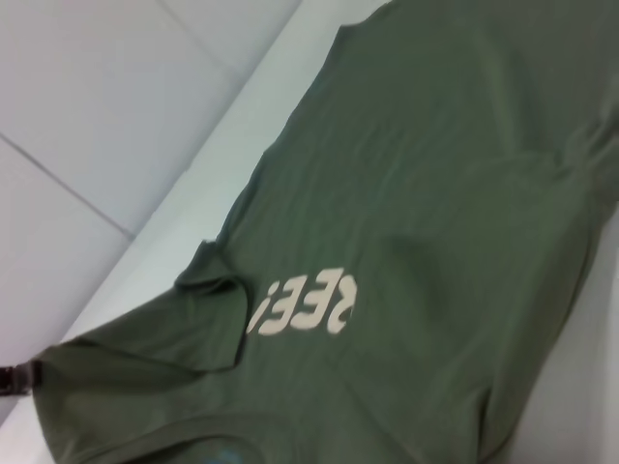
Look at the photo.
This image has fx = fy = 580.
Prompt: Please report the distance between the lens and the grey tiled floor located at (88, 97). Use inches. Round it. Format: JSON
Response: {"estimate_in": 38}

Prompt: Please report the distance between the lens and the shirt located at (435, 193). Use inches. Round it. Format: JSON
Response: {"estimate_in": 17}

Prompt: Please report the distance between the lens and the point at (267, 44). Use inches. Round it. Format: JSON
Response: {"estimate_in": 48}

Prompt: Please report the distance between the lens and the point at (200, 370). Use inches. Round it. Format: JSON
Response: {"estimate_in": 20}

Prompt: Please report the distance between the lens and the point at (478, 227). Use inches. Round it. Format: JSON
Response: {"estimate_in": 15}

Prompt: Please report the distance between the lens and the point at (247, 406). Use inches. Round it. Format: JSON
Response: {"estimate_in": 17}

